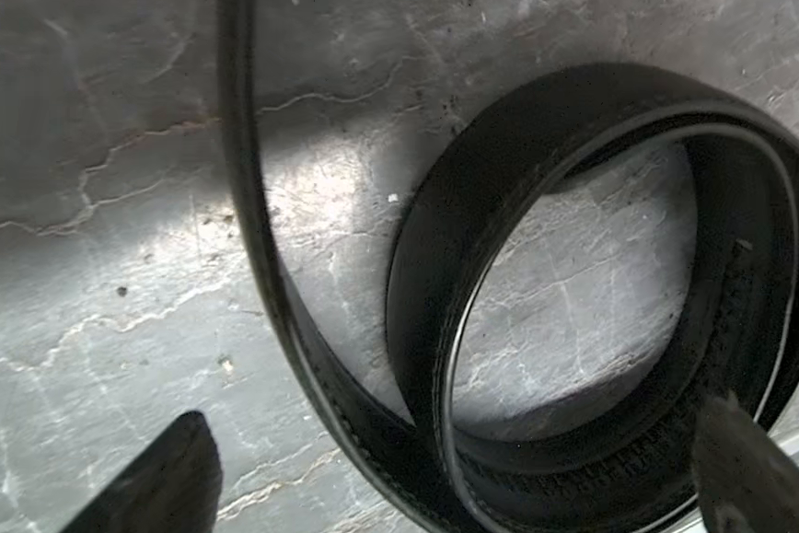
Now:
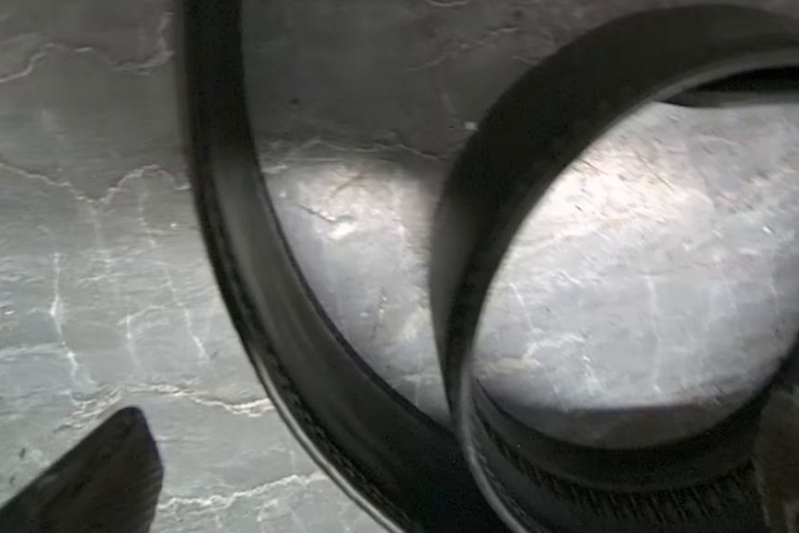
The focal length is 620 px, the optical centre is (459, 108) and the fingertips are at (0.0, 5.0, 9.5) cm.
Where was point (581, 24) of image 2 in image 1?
[473, 90]
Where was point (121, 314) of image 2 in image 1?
[81, 467]
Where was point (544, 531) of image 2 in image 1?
[523, 526]
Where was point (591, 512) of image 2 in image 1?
[557, 494]
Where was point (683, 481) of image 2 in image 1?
[623, 441]
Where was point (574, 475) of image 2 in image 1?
[536, 468]
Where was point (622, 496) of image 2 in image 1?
[579, 471]
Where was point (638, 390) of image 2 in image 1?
[567, 378]
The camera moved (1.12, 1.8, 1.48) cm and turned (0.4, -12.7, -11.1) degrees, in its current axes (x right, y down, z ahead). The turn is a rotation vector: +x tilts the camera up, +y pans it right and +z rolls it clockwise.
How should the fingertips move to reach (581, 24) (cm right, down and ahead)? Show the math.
In image 1: (473, 90)
Lens distortion: small
With the camera's turn undone = (473, 90) rotated by (-0.4, 12.7, 11.1) degrees = (616, 111)
Disparity in y = 111 - 24 = 87 px
Pixels from centre = 111 - 108 = 3 px
Depth = (focal length · move down - pixels from centre · move ahead) / disparity = (620 · 1.8 - 3 · 1.48) / 87 = (1116 - 4.44) / 87 = 1111.56 / 87 = 12.8 cm
Right of the camera ≈ 2.5 cm
Down from the camera ≈ -1.6 cm
From the fingertips = (right, down, depth) - fingertips = (2.5, -1.6, 12.8) - (0.0, 5.0, 9.5) = (2.5, -6.6, 3.3) cm
Between the fingers? no
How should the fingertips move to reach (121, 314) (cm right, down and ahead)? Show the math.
In image 1: (81, 467)
Lens distortion: small
With the camera's turn undone = (81, 467) rotated by (-0.4, 12.7, 11.1) degrees = (195, 375)
Disparity in x = 195 - 121 = 74 px
Pixels from centre = 195 - 459 = -264 px
Depth = (focal length · move right - pixels from centre · move ahead) / disparity = (620 · 1.12 - (-264) · 1.48) / 74 = (694.4 - (-390.72)) / 74 = 1085.12 / 74 = 14.7 cm
Right of the camera ≈ -8.1 cm
Down from the camera ≈ 4.5 cm
From the fingertips = (right, down, depth) - fingertips = (-8.1, 4.5, 14.7) - (0.0, 5.0, 9.5) = (-8.1, -0.5, 5.2) cm
Between the fingers? no
